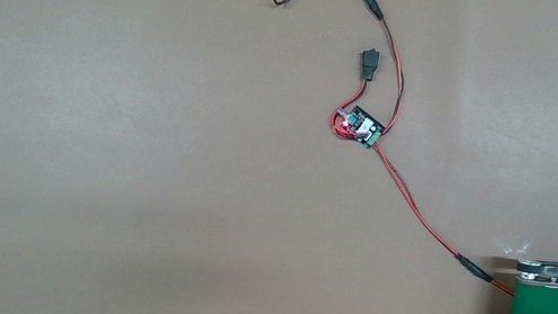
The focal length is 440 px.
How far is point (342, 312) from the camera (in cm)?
61.5
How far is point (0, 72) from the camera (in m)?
0.575
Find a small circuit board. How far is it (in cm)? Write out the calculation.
Location: (359, 122)
Endpoints: (345, 112), (377, 139)
Size in the image = sqrt((377 - 345)^2 + (139 - 112)^2) = 42 px
True size ≈ 5.5 cm
Depth = focal length * true size / size in the image = 440 * 5.5 / 42 = 57.6 cm
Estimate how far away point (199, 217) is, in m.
0.599
